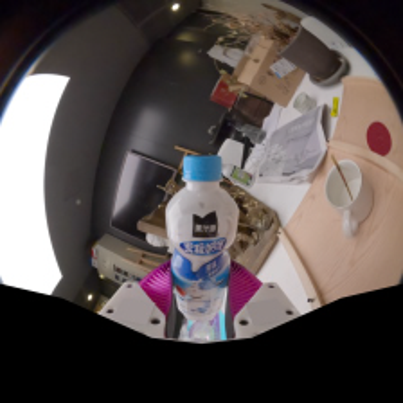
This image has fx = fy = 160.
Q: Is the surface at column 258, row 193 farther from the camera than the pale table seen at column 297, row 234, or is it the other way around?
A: I think the surface at column 258, row 193.
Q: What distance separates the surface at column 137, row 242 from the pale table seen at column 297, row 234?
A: Approximately 306 centimeters.
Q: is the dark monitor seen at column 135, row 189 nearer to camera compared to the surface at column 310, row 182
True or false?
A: False
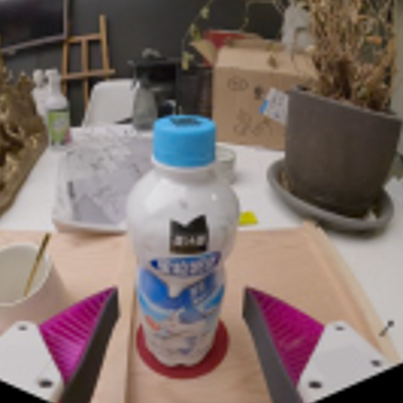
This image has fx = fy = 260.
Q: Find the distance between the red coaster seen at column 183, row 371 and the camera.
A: I'd estimate 20 centimeters.
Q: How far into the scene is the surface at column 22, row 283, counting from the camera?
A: 23 centimeters, roughly.
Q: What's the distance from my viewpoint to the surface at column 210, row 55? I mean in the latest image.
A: It's about 67 centimeters away.
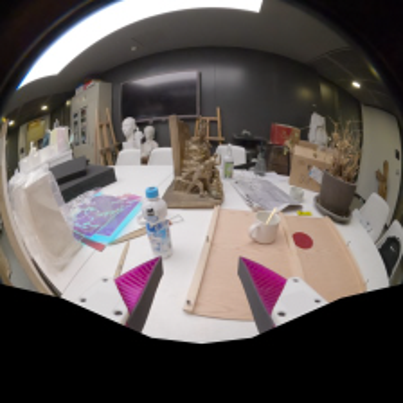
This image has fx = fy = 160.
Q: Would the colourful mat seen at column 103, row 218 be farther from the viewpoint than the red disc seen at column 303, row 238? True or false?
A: True
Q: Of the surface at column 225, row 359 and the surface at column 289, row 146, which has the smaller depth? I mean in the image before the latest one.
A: I'd say the surface at column 225, row 359.
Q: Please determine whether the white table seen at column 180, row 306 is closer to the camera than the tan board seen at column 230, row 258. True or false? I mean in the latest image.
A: True
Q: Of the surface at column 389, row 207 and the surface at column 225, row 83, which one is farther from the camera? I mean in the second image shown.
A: Looks like the surface at column 225, row 83.
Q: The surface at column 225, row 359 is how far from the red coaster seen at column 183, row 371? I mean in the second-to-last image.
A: roughly 4 centimeters
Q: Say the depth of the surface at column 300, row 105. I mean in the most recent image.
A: I'd estimate 185 centimeters.
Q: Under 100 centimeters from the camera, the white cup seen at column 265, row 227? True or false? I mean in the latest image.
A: True
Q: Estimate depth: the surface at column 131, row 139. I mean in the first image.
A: It's roughly 217 centimeters from the lens.
